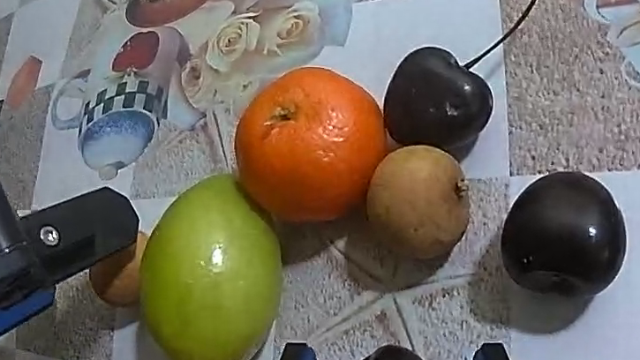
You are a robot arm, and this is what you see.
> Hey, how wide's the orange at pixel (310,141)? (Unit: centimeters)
3.6 cm
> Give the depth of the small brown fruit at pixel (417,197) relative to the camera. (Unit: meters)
0.123 m
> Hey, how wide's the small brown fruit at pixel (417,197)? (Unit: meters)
0.024 m
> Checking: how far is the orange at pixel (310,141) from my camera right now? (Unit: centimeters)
12.5 cm
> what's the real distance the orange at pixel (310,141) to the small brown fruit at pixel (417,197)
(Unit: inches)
1.1 in
